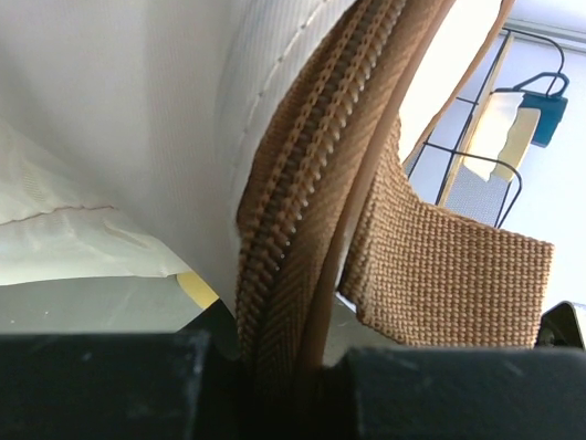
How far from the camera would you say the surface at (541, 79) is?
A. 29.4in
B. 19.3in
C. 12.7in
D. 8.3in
A. 29.4in
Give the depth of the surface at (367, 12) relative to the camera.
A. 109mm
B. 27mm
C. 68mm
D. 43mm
C. 68mm
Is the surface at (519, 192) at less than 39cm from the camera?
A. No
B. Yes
A. No
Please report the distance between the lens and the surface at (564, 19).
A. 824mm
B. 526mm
A. 824mm
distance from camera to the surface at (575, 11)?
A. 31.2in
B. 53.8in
A. 31.2in
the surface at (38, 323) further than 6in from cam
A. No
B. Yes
B. Yes
